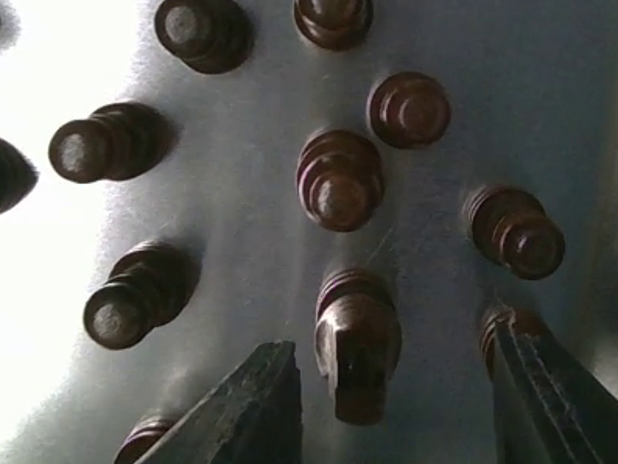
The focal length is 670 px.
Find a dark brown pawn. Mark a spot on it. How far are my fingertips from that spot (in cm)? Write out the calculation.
Where the fingertips would meet: at (411, 377), depth ≈ 9.5 cm
Dark brown pawn: at (108, 145), depth ≈ 11.2 cm
Ahead = object depth - fingertip depth = 11.2 - 9.5 = 1.7 cm
Right of the fingertips ≈ -5.1 cm
Down from the fingertips ≈ -3.3 cm
Total distance = √(ahead² + right² + down²) = √(1.7² + (-5.1)² + (-3.3)²) = 6.3 cm
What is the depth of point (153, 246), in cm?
13.8
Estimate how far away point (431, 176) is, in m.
0.141
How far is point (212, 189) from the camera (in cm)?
13.8
